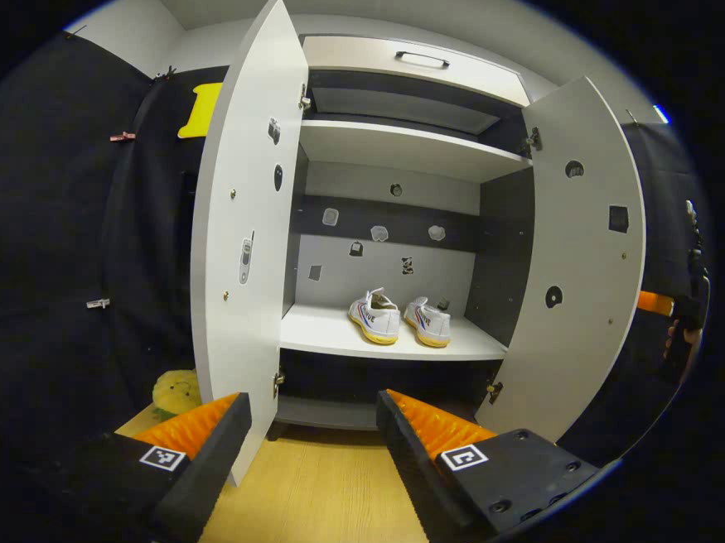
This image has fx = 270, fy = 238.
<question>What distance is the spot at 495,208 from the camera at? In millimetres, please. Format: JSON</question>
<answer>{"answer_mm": 617}</answer>
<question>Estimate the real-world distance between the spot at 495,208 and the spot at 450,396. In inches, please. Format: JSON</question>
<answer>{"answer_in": 21.5}</answer>
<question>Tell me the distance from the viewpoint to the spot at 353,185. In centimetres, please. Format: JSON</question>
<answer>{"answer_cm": 68.8}</answer>
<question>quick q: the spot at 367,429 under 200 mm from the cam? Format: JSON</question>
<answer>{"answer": false}</answer>
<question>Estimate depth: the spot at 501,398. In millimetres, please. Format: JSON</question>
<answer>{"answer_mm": 411}</answer>
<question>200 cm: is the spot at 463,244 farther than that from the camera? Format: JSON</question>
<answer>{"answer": false}</answer>
